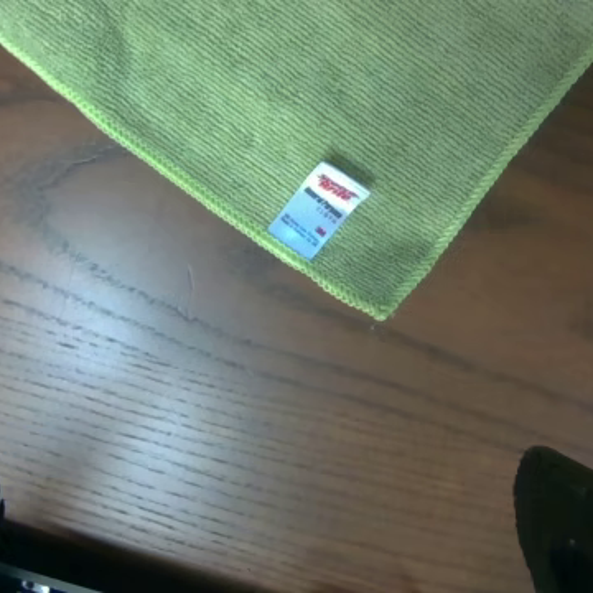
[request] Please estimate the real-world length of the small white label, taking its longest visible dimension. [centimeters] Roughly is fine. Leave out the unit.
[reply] 3
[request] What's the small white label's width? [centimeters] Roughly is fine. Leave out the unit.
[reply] 2
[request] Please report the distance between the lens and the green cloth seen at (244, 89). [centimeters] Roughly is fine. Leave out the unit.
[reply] 20
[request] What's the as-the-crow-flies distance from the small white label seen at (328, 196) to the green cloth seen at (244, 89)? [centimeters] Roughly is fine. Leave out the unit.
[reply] 5
